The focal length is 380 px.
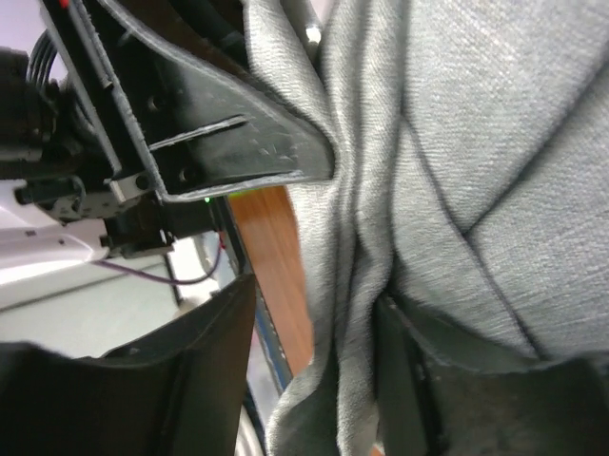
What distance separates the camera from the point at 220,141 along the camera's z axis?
0.131 metres

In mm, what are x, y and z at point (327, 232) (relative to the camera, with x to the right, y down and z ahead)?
(5, -1, 112)

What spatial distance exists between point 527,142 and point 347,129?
47 millimetres

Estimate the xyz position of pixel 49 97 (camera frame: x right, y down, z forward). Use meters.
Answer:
(-0.134, -0.070, 0.189)

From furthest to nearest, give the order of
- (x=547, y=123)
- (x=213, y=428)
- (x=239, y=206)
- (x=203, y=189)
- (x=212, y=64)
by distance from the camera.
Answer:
1. (x=239, y=206)
2. (x=203, y=189)
3. (x=212, y=64)
4. (x=213, y=428)
5. (x=547, y=123)

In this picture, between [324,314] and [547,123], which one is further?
[324,314]

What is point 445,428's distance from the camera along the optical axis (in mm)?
63

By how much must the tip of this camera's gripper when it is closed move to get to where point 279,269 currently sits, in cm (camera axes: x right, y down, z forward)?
(-2.6, 1.1, 15.8)

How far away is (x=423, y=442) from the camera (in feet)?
0.235

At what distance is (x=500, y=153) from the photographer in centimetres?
7.4

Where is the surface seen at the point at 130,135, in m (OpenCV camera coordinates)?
(-0.072, -0.039, 0.148)

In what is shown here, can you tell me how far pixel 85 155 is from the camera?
23.6 centimetres

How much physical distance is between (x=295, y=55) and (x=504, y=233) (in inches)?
2.94

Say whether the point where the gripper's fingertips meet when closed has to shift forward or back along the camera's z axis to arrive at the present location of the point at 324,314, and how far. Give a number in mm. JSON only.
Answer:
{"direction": "back", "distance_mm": 32}

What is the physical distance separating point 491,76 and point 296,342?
28.5 centimetres

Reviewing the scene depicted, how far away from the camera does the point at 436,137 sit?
8.9 cm

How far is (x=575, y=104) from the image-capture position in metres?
0.061

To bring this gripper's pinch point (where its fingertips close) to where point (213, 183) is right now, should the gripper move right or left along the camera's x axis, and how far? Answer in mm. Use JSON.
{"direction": "left", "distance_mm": 36}

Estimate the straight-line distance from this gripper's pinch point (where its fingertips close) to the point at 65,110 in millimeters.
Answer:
167

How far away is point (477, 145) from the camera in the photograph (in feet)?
0.258

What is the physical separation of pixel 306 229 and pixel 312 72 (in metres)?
0.047

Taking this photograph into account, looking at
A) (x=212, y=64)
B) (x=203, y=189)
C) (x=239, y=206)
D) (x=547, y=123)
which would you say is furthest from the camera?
(x=239, y=206)

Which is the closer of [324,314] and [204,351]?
[204,351]

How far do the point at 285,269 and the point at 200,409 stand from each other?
0.210m

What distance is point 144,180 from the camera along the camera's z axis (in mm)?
154
